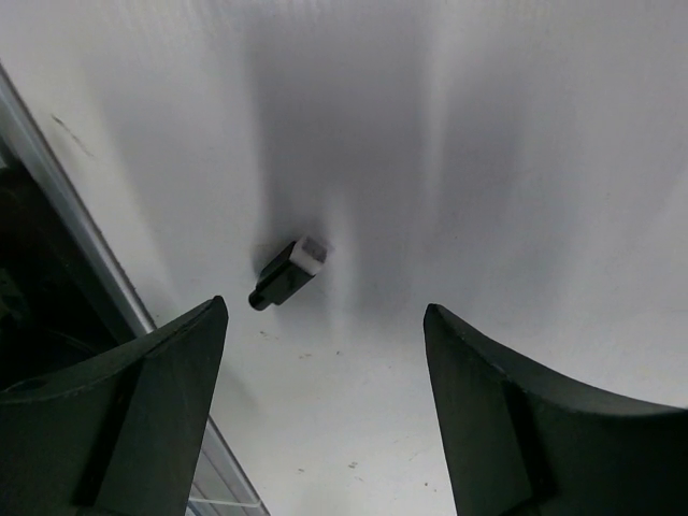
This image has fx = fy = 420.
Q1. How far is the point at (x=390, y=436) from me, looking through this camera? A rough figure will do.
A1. 25 centimetres

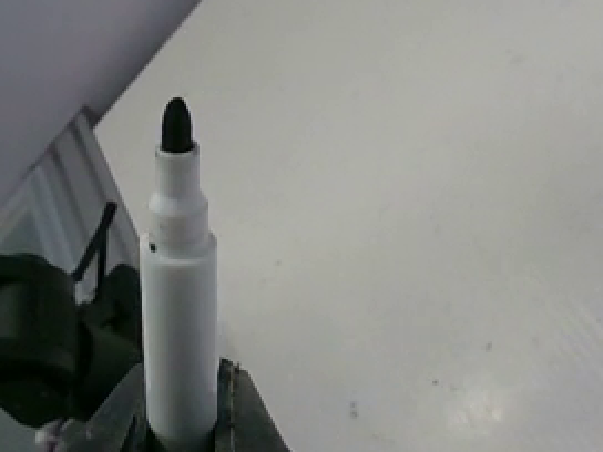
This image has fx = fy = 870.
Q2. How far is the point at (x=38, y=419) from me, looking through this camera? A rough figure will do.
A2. 51 centimetres

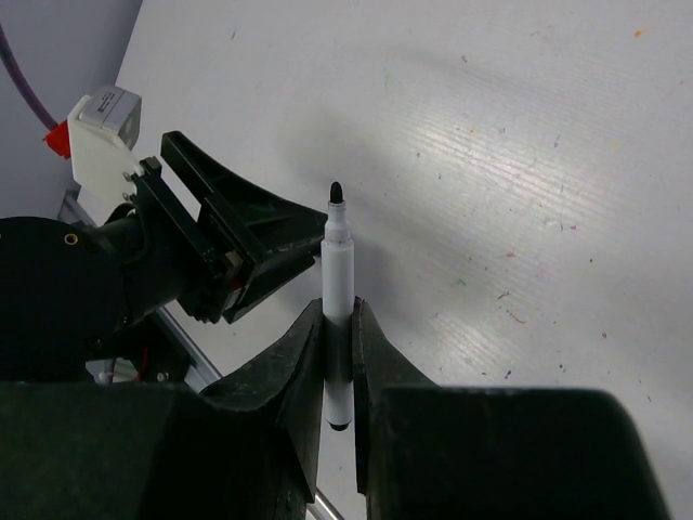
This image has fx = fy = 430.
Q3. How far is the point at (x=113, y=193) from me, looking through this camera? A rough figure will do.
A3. 28 centimetres

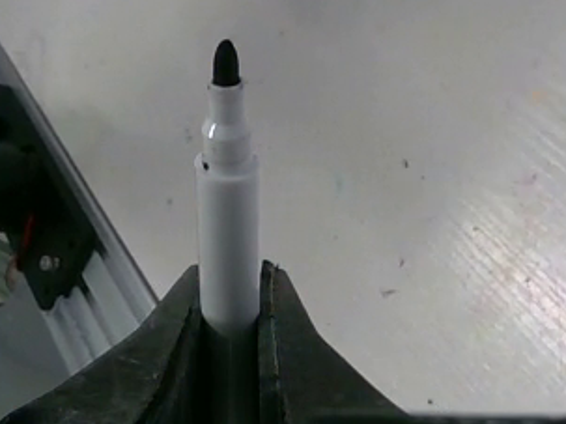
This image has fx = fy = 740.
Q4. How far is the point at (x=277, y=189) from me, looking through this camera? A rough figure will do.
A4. 37 centimetres

